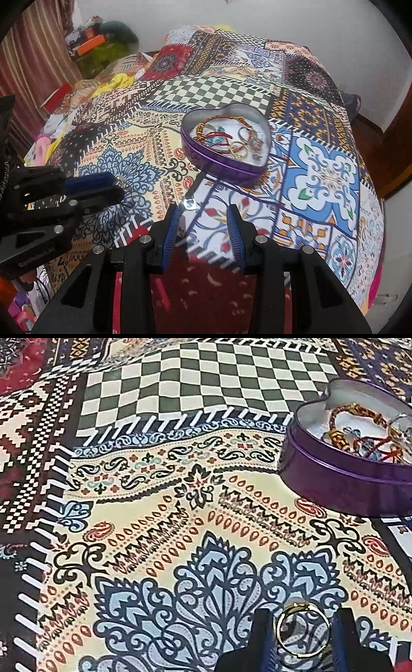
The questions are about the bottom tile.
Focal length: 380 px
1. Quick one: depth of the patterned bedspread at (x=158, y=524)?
About 0.186m.
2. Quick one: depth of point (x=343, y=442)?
About 0.177m.
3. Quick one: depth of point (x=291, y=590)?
About 0.148m.
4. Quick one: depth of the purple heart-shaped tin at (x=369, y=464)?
About 0.162m.
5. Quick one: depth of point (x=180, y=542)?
About 0.179m.
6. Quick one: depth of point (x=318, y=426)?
About 0.183m.
